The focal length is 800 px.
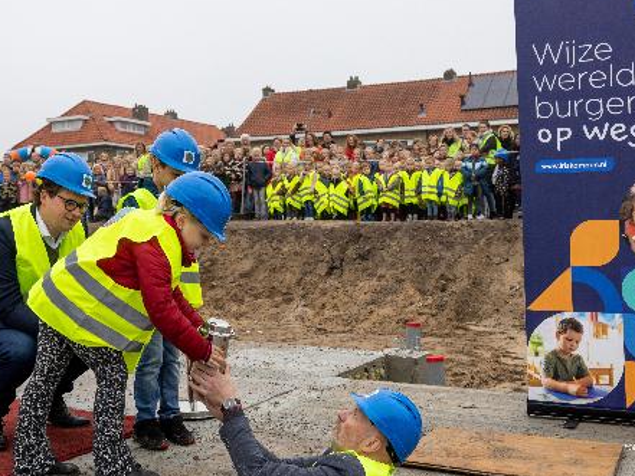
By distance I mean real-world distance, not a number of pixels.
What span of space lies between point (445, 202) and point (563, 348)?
9646 mm

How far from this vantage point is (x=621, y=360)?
17.6 feet

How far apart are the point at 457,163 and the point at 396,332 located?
169 inches

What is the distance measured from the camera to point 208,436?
5.10 metres

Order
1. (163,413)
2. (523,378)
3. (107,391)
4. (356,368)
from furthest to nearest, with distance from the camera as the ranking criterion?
(523,378)
(356,368)
(163,413)
(107,391)

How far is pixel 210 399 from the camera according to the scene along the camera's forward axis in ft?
12.3

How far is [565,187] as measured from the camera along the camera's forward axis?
17.9ft

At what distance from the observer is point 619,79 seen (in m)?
5.28

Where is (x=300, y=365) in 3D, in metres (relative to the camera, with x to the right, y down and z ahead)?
(-0.17, 1.22, 7.58)

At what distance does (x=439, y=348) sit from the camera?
10.5m

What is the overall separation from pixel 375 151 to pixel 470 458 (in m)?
14.3

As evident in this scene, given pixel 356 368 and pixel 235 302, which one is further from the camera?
pixel 235 302

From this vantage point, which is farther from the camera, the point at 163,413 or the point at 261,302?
the point at 261,302

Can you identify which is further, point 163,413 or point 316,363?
point 316,363

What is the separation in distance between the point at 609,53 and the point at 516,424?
2509 millimetres

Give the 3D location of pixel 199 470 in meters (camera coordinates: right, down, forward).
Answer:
(-0.65, 1.28, 4.32)

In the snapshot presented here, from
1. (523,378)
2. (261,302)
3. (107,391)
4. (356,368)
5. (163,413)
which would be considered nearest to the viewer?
(107,391)

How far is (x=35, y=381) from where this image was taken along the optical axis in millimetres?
4059

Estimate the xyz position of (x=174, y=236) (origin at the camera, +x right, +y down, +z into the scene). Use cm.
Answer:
(-68, -1, 377)

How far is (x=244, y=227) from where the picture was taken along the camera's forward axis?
1583 centimetres

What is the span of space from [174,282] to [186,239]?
0.36m

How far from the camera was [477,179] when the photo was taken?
1448 cm

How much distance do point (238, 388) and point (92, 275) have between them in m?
2.98
